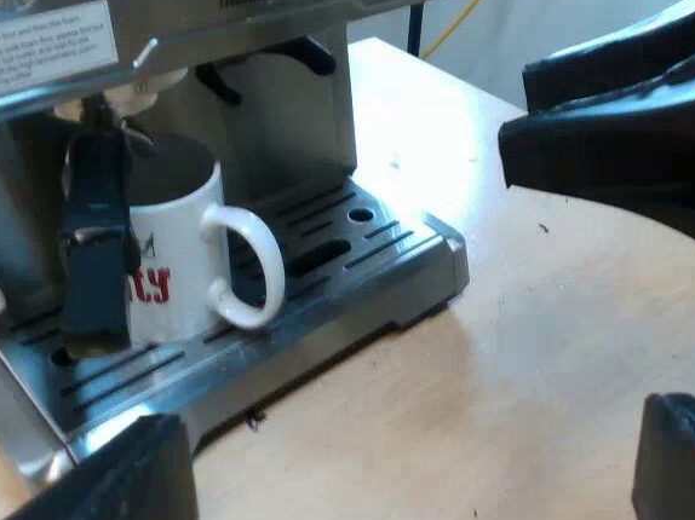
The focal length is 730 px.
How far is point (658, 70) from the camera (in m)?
0.248
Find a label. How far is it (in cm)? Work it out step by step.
Position in the image: (49, 46)
Endpoints: (42, 14), (57, 77)
Size in the image = √((57 - 42)² + (77 - 14)²) = 65 px
Actual size ≈ 2.4 cm
Distance = focal length · actual size / size in the image = 730 · 2.4 / 65 = 27.0 cm
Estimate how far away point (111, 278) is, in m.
0.261
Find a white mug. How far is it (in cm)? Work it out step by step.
Position in the image: (181, 294)
Endpoints: (207, 149), (207, 329)
Size in the image = 329 - 149 = 180 px
Actual size ≈ 10.4 cm
Distance = focal length · actual size / size in the image = 730 · 10.4 / 180 = 42.2 cm
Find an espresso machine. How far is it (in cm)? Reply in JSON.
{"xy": [337, 234], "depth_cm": 51.9}
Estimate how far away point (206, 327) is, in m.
0.434
